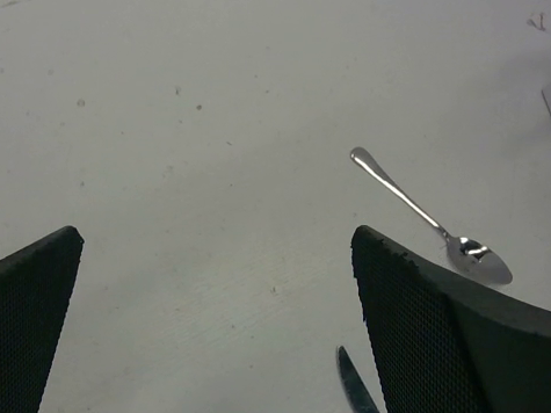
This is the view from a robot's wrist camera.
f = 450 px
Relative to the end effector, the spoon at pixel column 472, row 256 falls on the right.
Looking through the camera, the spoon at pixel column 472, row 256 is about 15.1 inches away.
